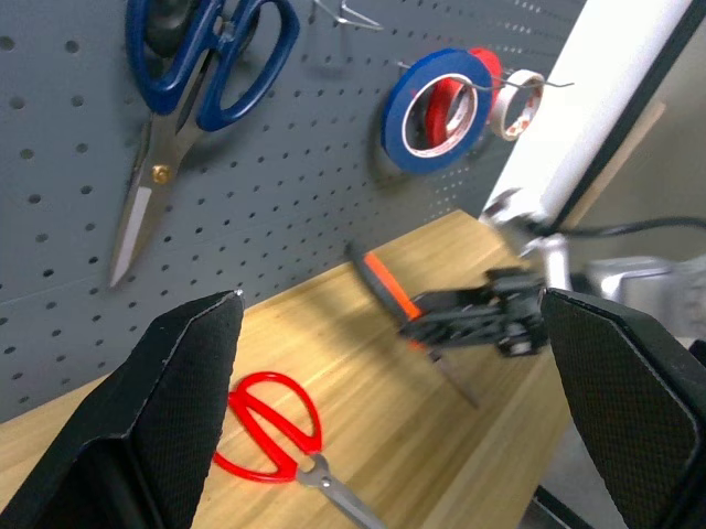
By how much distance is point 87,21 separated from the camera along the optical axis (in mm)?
187

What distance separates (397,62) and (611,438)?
350 millimetres

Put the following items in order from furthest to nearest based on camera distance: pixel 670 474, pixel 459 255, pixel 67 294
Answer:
1. pixel 459 255
2. pixel 67 294
3. pixel 670 474

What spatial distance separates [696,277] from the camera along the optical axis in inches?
10.67

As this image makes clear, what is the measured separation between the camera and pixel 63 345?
0.284 m

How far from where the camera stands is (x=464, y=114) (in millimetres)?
424

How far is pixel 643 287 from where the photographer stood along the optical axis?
0.285 metres

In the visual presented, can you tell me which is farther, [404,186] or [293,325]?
[404,186]

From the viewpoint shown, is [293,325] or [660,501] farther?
[293,325]

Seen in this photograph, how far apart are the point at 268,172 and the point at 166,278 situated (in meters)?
0.108

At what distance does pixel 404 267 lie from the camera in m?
0.539

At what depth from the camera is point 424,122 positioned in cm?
43.9

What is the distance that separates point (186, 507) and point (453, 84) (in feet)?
1.325

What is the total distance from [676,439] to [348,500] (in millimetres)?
276

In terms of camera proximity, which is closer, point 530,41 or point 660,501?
point 660,501

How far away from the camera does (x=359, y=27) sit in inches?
12.00

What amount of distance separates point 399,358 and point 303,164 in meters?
0.203

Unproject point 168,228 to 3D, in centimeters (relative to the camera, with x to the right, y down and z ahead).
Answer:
(-12.2, -2.6, 28.9)

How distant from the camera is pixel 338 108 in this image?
341 millimetres

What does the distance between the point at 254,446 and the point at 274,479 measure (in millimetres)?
30

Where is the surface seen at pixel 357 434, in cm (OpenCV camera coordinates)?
(0.6, 13.4, 34.3)

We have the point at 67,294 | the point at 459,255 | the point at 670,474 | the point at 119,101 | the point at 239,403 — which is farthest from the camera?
the point at 459,255

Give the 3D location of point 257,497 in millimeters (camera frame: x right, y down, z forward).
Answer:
(-62, 153, 286)
